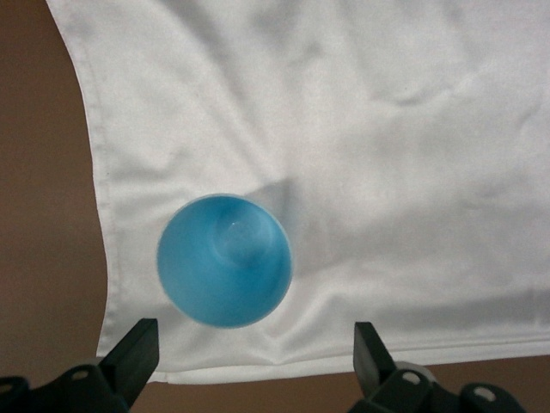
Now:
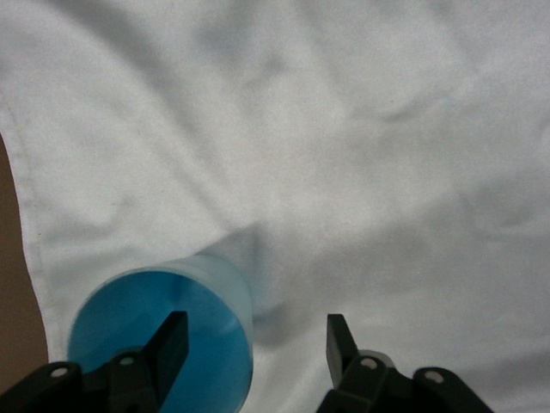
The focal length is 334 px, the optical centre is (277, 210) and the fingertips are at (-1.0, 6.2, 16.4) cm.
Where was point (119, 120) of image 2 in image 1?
[182, 83]
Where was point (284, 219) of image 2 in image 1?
[311, 177]
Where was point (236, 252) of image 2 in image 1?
[269, 201]
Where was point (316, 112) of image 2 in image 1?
[344, 92]
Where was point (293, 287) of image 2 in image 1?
[313, 232]
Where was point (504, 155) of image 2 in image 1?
[490, 140]
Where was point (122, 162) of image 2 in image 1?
[181, 119]
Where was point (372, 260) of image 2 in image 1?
[377, 216]
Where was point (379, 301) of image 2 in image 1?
[379, 249]
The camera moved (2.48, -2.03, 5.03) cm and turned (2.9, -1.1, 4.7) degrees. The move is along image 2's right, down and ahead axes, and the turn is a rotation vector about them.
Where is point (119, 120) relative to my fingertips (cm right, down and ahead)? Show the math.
Same point in image 1: (182, 83)
Lens distortion: small
Corrected for the turn = (182, 83) rotated by (-2.9, 1.1, -4.7) degrees = (181, 110)
Parallax in x = 181 - 119 = 62 px
Pixels from centre = 181 - 277 = -96 px
Depth = (focal length · move right - pixels from centre · move ahead) / parallax = (334 · 2.48 - (-96) · 5.03) / 62 = (828.32 - (-482.88)) / 62 = 1311.2 / 62 = 21.1 cm
Right of the camera = (x - centre x) · depth / focal length = (119 - 277) · 21.1 / 334 = -10.0 cm
Down from the camera = (y - centre y) · depth / focal length = (120 - 210) · 21.1 / 334 = -5.7 cm
From the fingertips = (right, down, depth) - fingertips = (-10.0, -5.7, 21.1) - (-1.0, 6.2, 16.4) = (-9.0, -11.9, 4.7) cm
If I closed now, would that point be between the fingertips? no
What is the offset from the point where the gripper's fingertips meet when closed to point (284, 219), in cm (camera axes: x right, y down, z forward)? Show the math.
Same point in image 1: (311, 177)
Lens distortion: small
Corrected for the turn = (311, 177) rotated by (-2.9, 1.1, -4.7) degrees = (315, 191)
Parallax in x = 315 - 284 = 31 px
Pixels from centre = 315 - 277 = 38 px
Depth = (focal length · move right - pixels from centre · move ahead) / parallax = (334 · 2.48 - 38 · 5.03) / 31 = (828.32 - 191.14) / 31 = 637.18 / 31 = 20.6 cm
Right of the camera = (x - centre x) · depth / focal length = (284 - 277) · 20.6 / 334 = 0.4 cm
Down from the camera = (y - centre y) · depth / focal length = (219 - 210) · 20.6 / 334 = 0.6 cm
From the fingertips = (right, down, depth) - fingertips = (0.4, 0.6, 20.6) - (-1.0, 6.2, 16.4) = (1.4, -5.6, 4.2) cm
If I closed now, would that point be between the fingertips? no
